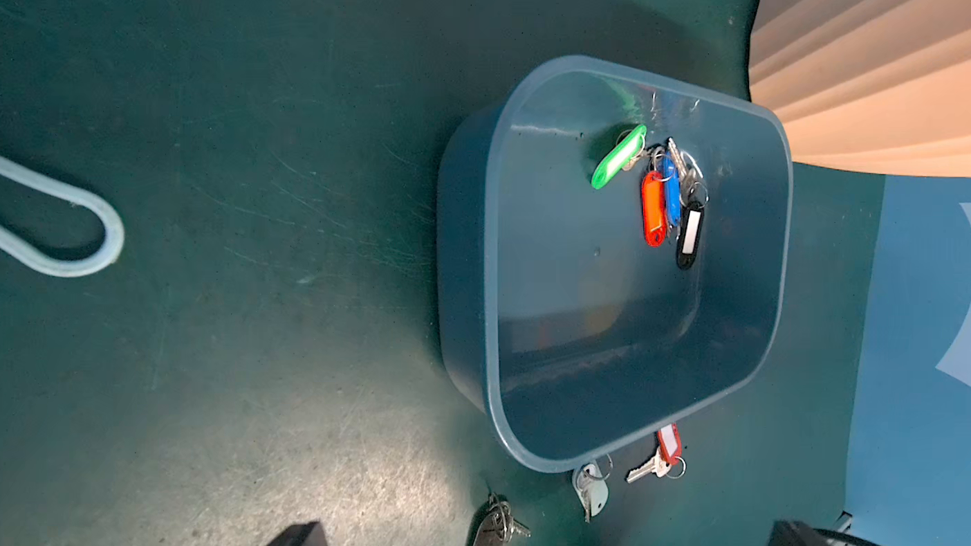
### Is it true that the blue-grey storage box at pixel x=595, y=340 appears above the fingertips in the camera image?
yes

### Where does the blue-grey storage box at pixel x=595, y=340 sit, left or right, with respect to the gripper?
right

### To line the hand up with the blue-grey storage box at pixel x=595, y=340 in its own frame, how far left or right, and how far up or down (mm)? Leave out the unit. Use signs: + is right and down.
(30, 90)

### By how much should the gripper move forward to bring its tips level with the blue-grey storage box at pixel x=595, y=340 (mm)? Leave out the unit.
181

